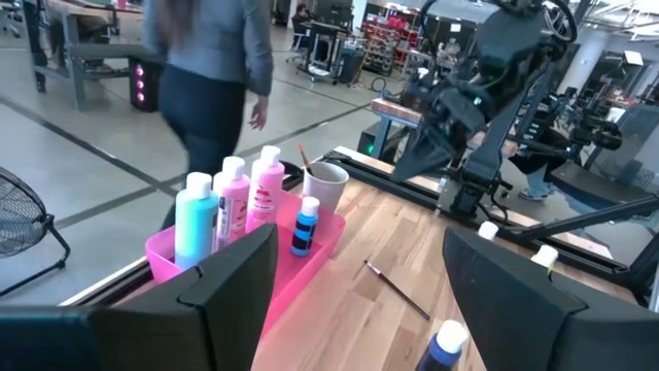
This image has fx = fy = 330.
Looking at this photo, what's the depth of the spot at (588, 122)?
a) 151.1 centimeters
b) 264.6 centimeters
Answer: a) 151.1 centimeters
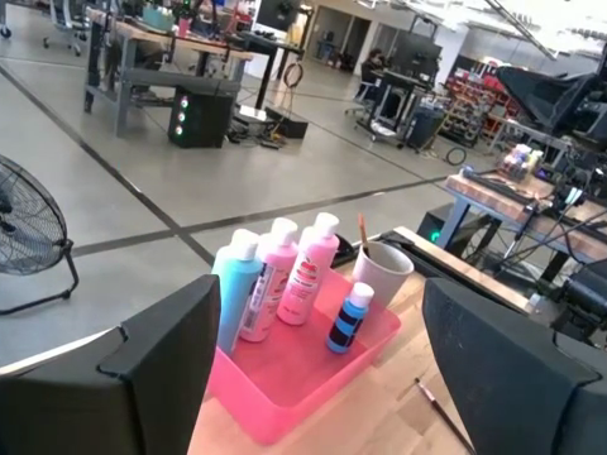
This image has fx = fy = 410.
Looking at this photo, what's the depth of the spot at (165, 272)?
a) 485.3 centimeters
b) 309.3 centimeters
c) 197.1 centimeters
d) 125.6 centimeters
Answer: c) 197.1 centimeters
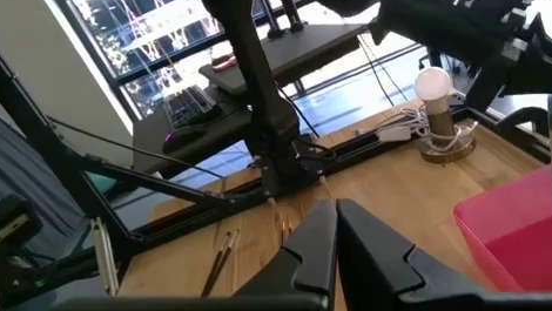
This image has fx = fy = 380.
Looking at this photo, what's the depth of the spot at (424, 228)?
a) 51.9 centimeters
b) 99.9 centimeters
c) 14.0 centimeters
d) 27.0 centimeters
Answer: a) 51.9 centimeters
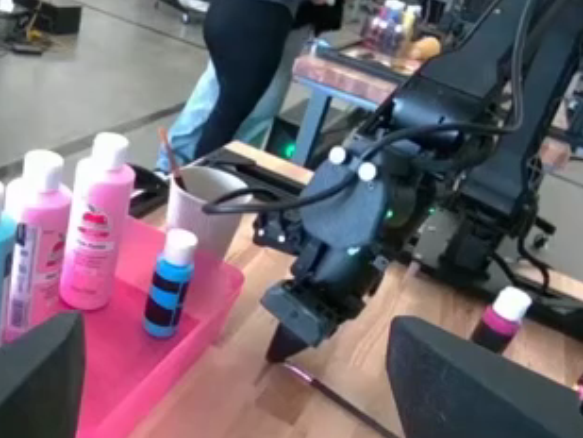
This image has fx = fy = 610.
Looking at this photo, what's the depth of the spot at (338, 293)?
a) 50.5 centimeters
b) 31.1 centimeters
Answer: a) 50.5 centimeters
